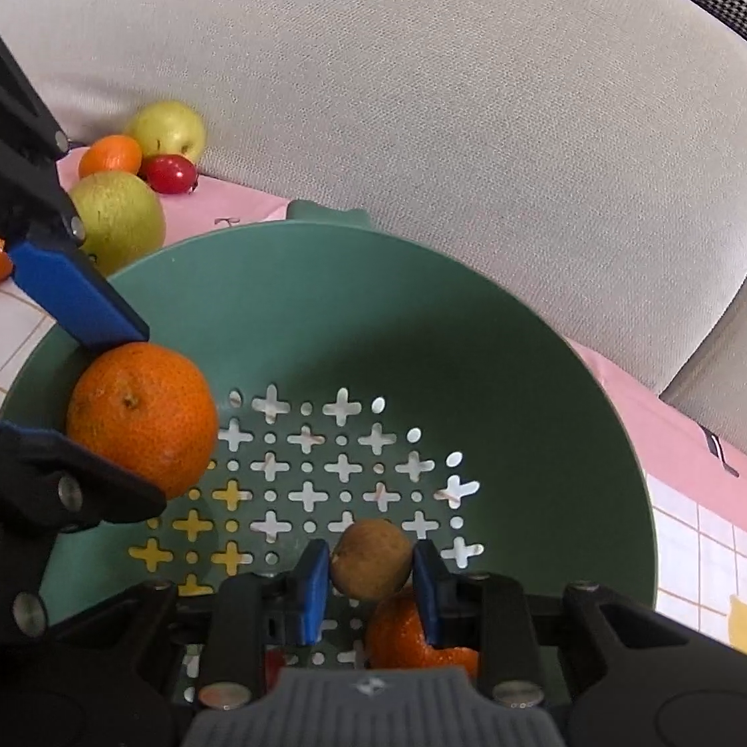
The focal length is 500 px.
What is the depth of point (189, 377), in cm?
13.3
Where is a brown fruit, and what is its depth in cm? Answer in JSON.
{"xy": [374, 551], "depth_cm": 13.7}
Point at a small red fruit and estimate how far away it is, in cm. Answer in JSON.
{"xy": [171, 173], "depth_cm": 28.6}
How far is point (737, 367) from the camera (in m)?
0.323
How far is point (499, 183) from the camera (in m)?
0.301
